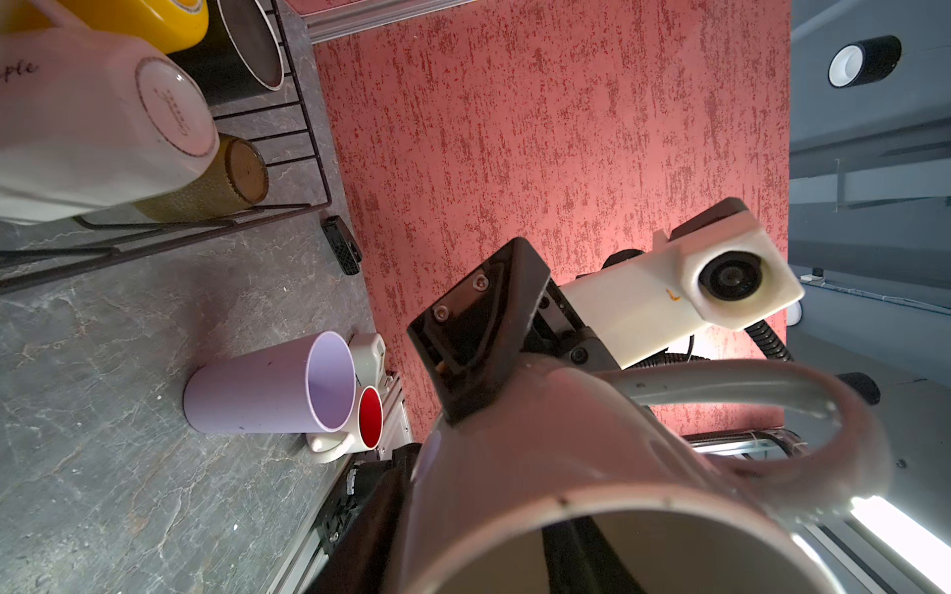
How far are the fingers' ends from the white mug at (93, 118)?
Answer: Something like 8.8 inches.
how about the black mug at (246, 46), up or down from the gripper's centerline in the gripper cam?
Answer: Nudge it up.
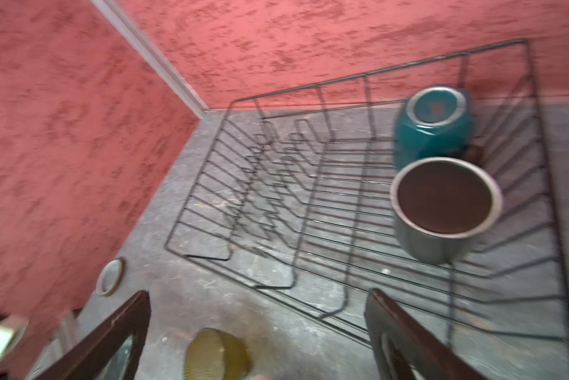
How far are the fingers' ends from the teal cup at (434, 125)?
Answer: Something like 10.0 inches.
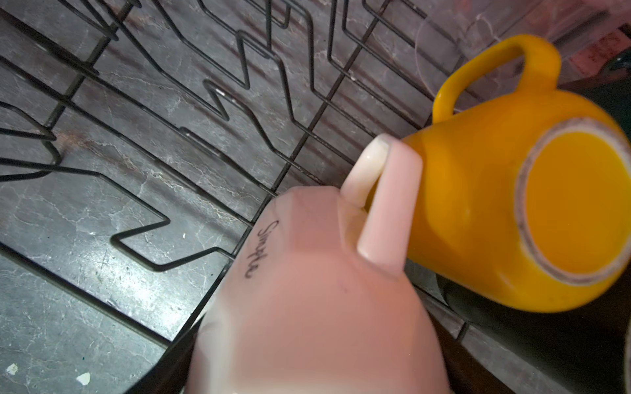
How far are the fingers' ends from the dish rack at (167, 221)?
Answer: Something like 5.6 inches.
